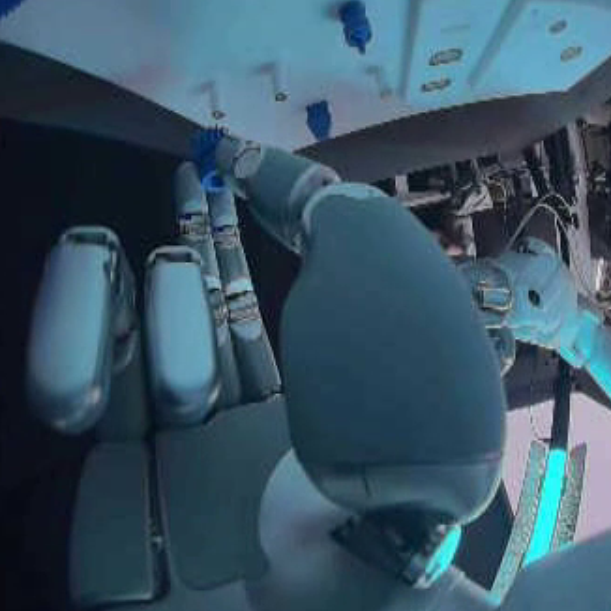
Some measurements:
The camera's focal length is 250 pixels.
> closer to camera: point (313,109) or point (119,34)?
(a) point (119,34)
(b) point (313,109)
a
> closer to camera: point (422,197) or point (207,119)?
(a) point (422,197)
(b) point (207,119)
b
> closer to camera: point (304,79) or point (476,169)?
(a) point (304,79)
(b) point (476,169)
a
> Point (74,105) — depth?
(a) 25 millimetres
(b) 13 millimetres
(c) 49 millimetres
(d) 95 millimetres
d
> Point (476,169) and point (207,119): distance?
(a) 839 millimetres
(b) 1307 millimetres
b
